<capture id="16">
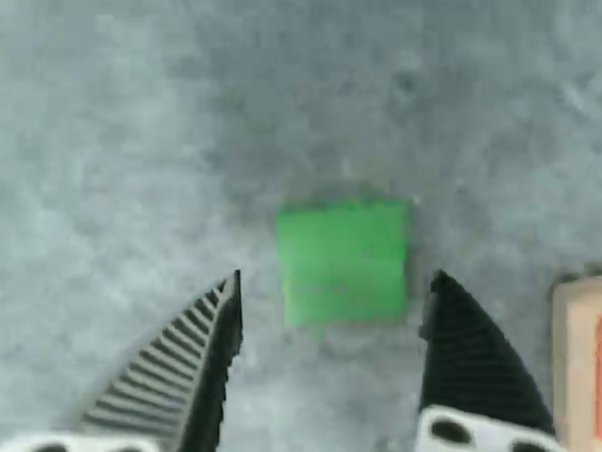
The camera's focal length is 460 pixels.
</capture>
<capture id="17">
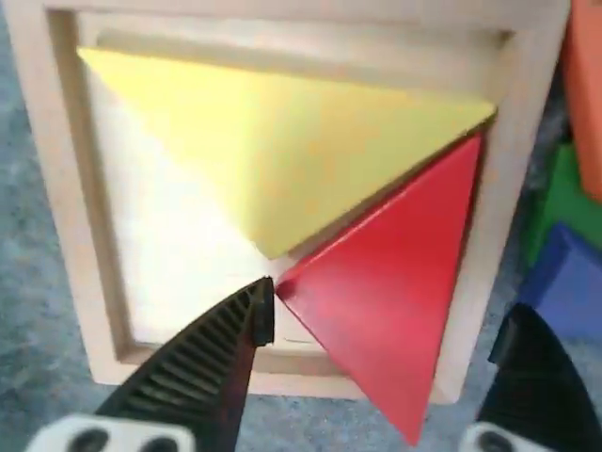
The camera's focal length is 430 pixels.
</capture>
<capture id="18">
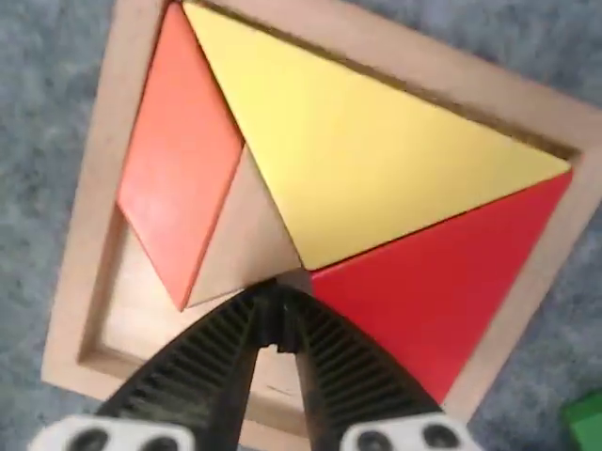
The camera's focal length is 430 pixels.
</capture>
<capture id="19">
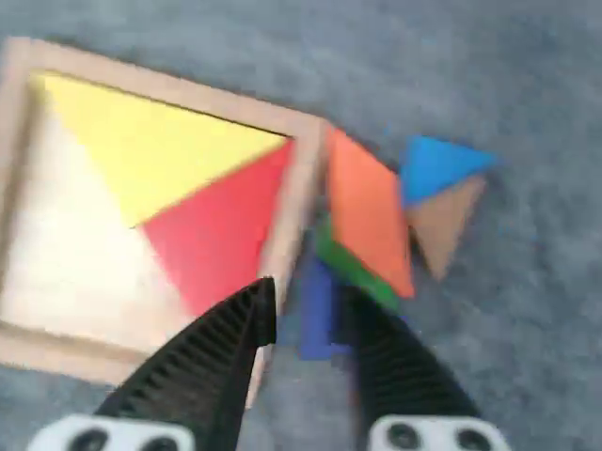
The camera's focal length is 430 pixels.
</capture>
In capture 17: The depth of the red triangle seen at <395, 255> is 115 millimetres.
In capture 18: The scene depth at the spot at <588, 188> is 102 millimetres.
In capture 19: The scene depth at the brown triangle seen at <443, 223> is 172 millimetres.
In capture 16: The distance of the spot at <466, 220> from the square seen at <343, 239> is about 42 millimetres.
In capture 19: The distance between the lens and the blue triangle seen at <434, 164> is 171 millimetres.
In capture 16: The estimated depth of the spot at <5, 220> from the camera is 149 millimetres.
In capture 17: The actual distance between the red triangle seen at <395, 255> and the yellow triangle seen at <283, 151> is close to 41 millimetres.
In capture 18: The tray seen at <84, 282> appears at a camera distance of 119 millimetres.
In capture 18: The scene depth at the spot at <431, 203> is 106 millimetres.
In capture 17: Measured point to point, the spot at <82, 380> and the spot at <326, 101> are 135 millimetres apart.
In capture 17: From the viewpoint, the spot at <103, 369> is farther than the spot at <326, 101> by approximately 44 millimetres.
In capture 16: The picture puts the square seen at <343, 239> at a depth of 143 millimetres.
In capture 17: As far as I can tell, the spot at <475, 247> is 115 millimetres from the camera.
